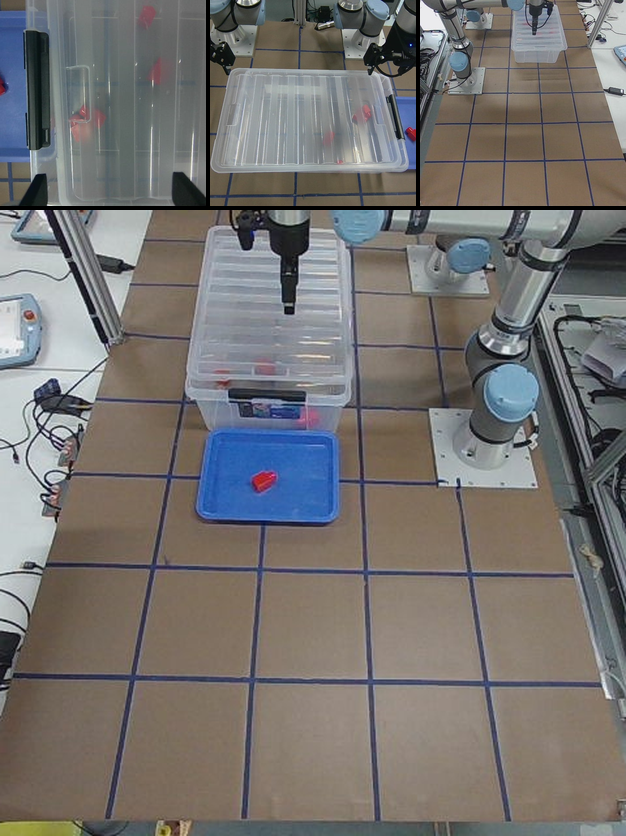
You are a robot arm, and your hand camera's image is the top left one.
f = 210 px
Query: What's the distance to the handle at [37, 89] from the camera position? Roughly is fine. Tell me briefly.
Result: 12 in from the camera.
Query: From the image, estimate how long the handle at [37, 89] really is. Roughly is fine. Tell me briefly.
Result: Around 7 in, longest side.
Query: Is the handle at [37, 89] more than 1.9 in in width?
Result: No
